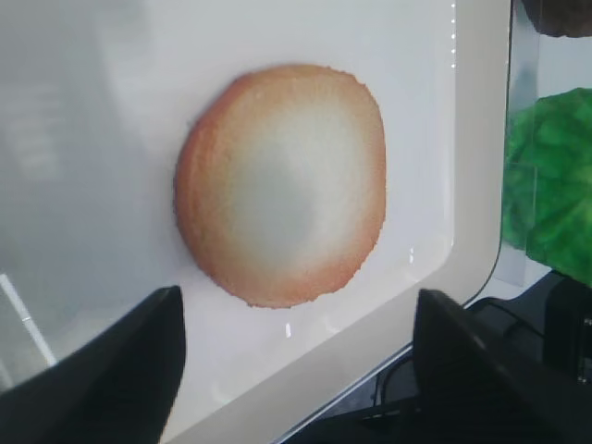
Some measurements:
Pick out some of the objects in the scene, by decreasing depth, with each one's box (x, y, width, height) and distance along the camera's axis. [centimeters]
- round beige bread bun: [175, 65, 211, 243]; 16.7 cm
- white plastic tray: [0, 0, 509, 443]; 13.9 cm

